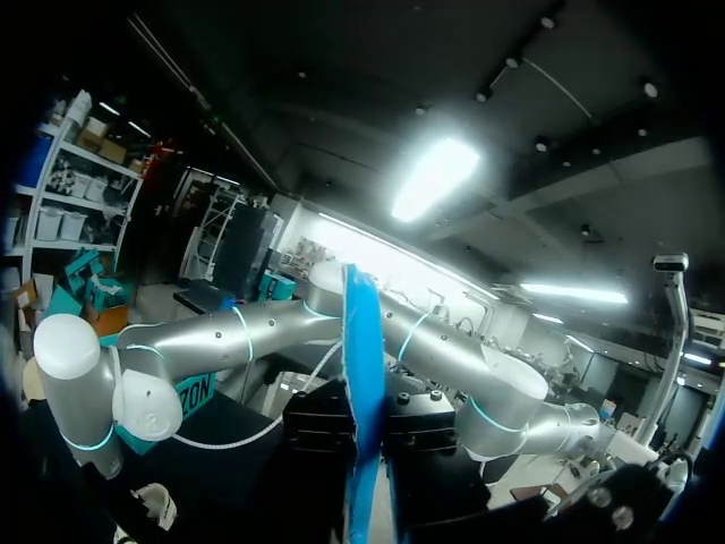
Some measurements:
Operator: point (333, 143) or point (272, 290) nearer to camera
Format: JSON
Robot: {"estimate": "point (272, 290)"}
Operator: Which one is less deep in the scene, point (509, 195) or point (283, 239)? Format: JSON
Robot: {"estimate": "point (509, 195)"}
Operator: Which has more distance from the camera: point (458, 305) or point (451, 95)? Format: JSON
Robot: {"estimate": "point (458, 305)"}
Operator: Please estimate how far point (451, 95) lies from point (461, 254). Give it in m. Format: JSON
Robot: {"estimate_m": 4.06}
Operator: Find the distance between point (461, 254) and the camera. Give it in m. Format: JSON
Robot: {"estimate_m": 5.20}
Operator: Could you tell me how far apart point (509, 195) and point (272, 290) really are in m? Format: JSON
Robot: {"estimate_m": 2.60}
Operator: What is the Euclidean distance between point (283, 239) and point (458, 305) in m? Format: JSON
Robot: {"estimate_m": 4.51}
